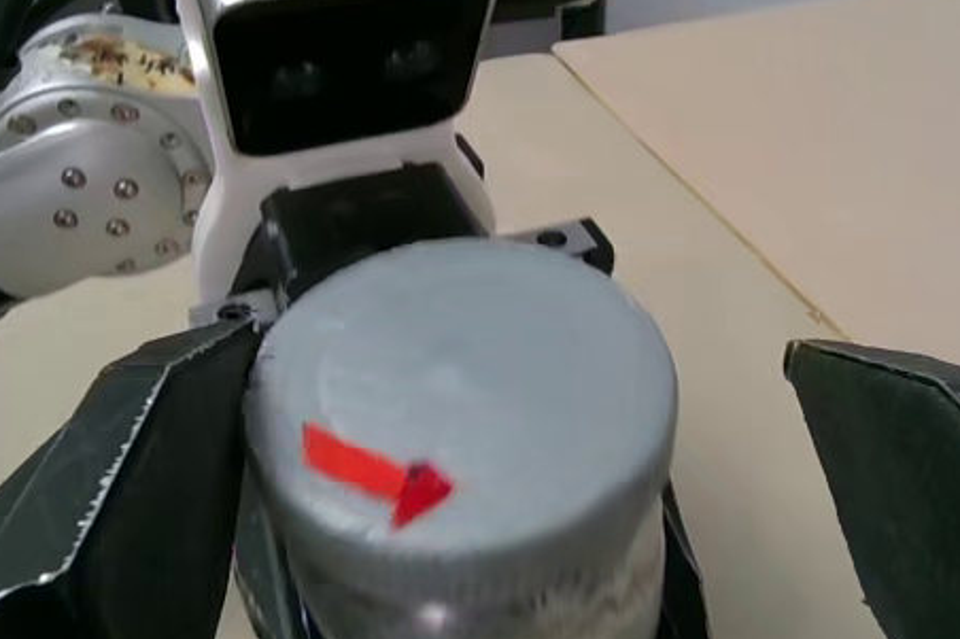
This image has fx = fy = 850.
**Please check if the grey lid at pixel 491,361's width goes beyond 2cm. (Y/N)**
Y

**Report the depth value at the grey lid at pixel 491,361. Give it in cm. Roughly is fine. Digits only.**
9

